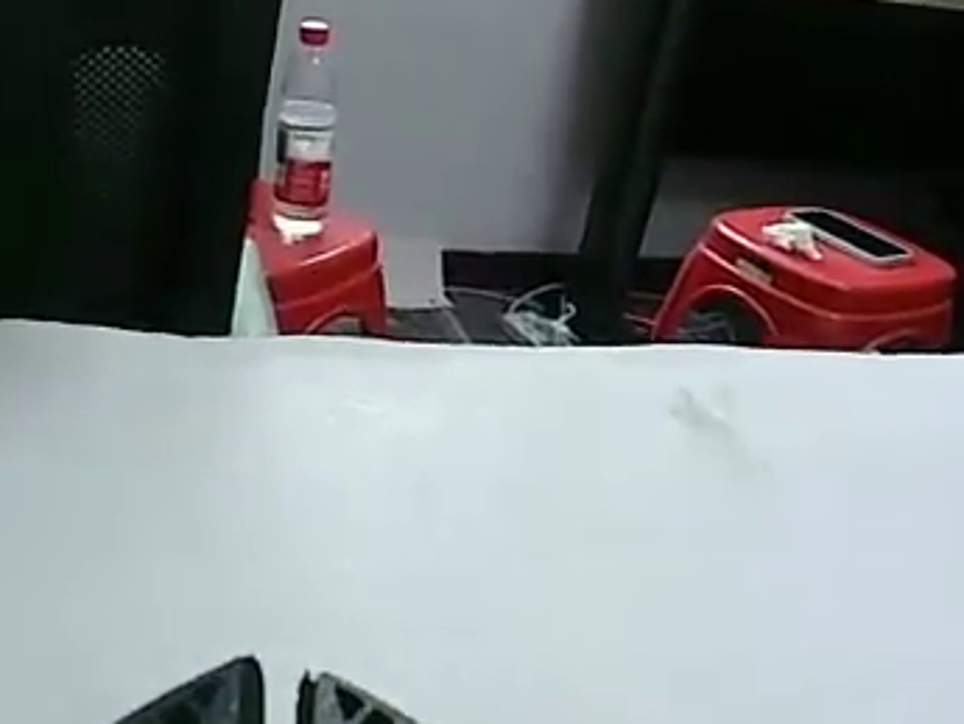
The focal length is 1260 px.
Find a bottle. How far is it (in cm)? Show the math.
Position in the image: (305, 107)
Edges: (301, 236), (311, 21)
Apparent size = √((311 - 301)² + (236 - 21)²) = 215 px
True size ≈ 21.9 cm
Distance from the camera = focal length × true size / apparent size = 1260 × 21.9 / 215 = 128.3 cm
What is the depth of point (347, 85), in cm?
204.4
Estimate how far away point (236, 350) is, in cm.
47.6
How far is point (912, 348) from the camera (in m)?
1.565
